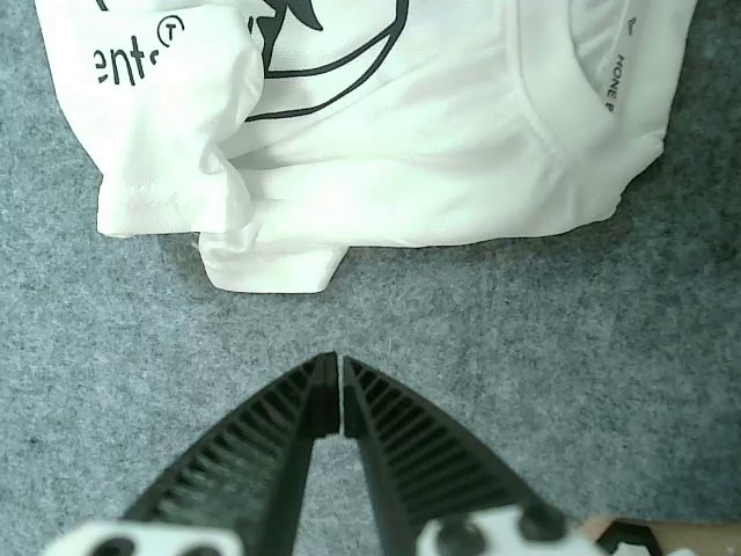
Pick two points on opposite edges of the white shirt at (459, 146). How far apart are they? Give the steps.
True size ~ 23.3 cm
Edge pixels: (82, 146), (664, 146)
Size in the image = 664 - 82 = 582 px
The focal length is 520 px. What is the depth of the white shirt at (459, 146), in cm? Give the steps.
Depth = focal length * true size / size in the image = 520 * 23.3 / 582 = 20.8 cm
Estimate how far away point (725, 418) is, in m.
0.19
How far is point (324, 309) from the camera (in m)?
0.22
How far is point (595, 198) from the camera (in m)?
0.18
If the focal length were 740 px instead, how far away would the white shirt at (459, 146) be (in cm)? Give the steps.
Depth = focal length * true size / size in the image = 740 * 23.3 / 582 = 29.6 cm
